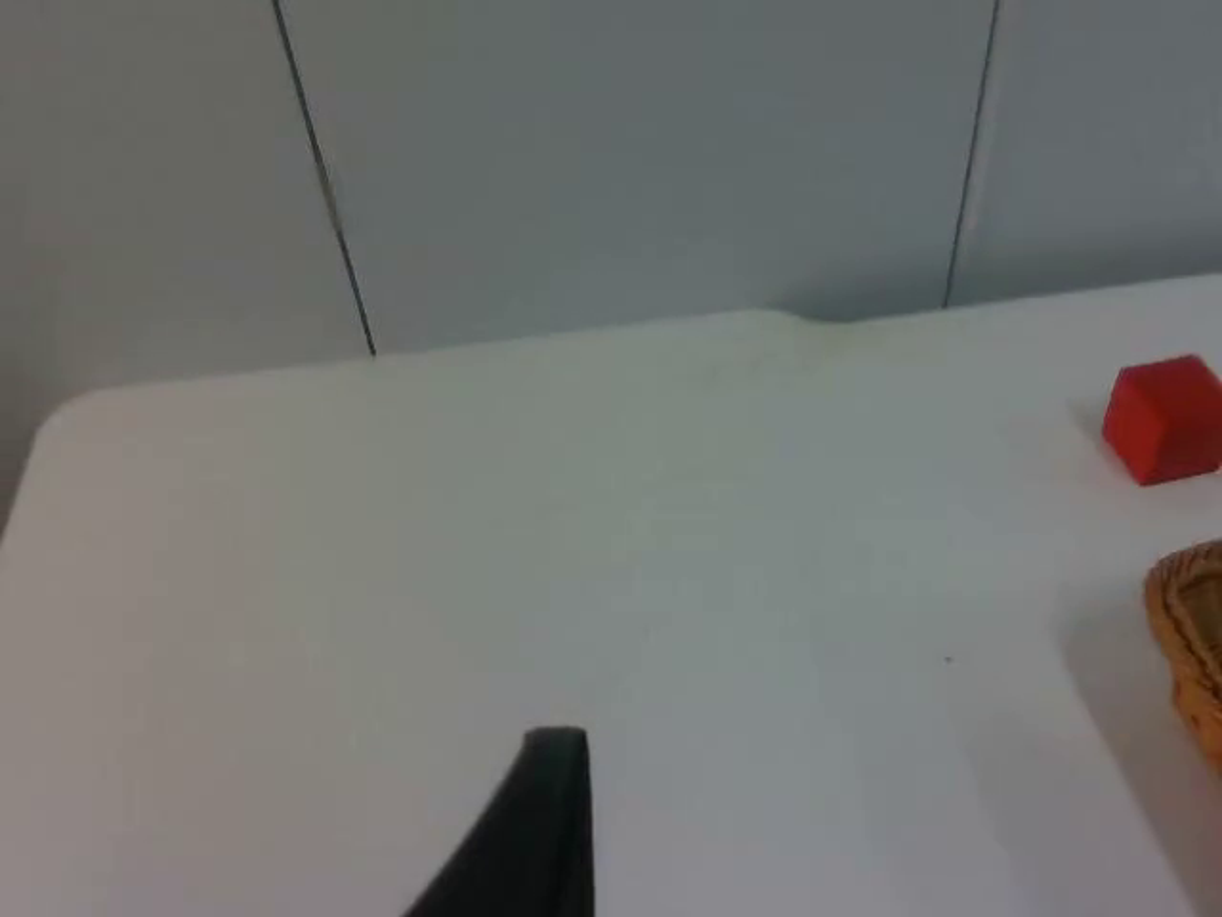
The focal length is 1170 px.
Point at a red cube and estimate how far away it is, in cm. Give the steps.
Location: (1165, 419)
Edges: (1161, 362), (1161, 482)
Apparent size = 482 - 362 = 120 px
Real size ≈ 6.8 cm
Depth = focal length * real size / apparent size = 1170 * 6.8 / 120 = 66.3 cm
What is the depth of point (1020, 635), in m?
0.600
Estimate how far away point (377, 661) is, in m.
0.609
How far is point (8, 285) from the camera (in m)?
0.721
